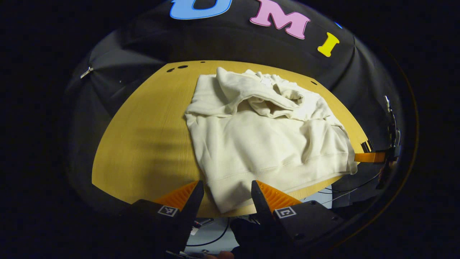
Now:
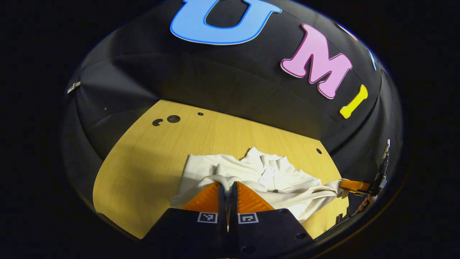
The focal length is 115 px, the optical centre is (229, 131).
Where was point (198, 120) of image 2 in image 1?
[201, 66]
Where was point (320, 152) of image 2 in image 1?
[315, 84]
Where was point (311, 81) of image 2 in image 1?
[278, 27]
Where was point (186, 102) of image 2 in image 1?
[190, 59]
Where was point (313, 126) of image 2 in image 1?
[300, 62]
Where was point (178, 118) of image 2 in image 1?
[185, 66]
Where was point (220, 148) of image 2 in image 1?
hidden
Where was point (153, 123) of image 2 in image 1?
[168, 73]
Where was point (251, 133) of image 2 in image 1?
[247, 68]
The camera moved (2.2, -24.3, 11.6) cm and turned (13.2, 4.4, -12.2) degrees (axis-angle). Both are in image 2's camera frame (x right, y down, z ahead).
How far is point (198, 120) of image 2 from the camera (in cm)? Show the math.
Same point in image 1: (201, 66)
Lens distortion: too large to triangulate
Depth by eye ≈ 46.8 cm
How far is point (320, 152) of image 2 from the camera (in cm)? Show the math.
Same point in image 1: (315, 84)
Lens distortion: too large to triangulate
Depth by eye ≈ 54.8 cm
